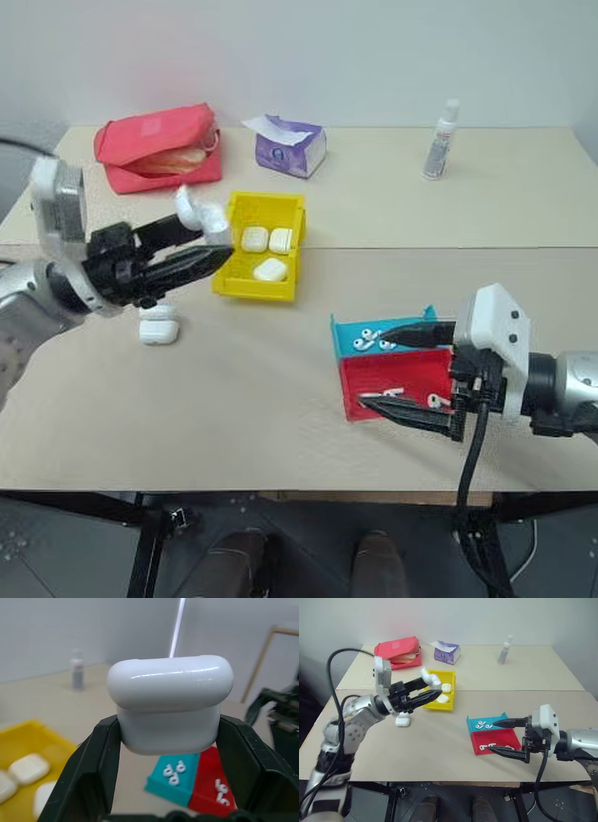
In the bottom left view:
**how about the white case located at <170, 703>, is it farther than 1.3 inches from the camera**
yep

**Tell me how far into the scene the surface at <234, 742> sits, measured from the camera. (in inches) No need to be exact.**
3 inches

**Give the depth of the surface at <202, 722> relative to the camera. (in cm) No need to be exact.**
8 centimetres

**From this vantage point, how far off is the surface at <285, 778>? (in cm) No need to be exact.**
6 centimetres

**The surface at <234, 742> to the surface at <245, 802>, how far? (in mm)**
23 millimetres

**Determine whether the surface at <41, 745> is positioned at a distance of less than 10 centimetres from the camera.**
nope

